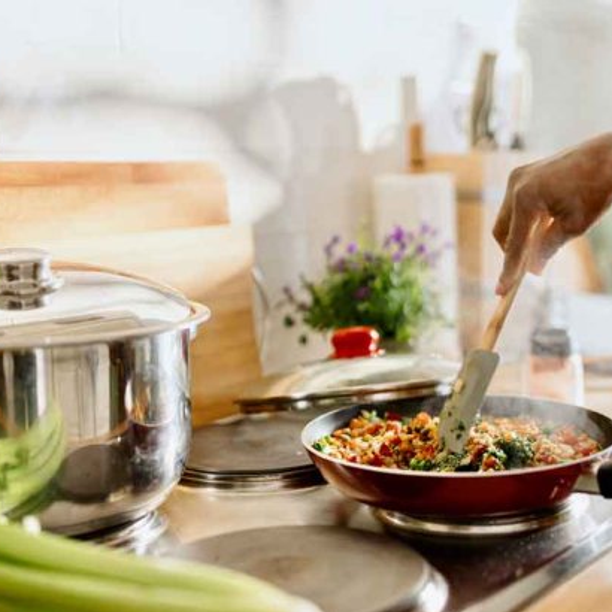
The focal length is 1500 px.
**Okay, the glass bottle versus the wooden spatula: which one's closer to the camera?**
wooden spatula

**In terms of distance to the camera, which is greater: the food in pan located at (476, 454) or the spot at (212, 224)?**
spot at (212, 224)

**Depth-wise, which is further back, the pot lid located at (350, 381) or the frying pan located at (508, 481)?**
pot lid

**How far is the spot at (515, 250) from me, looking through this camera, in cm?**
130

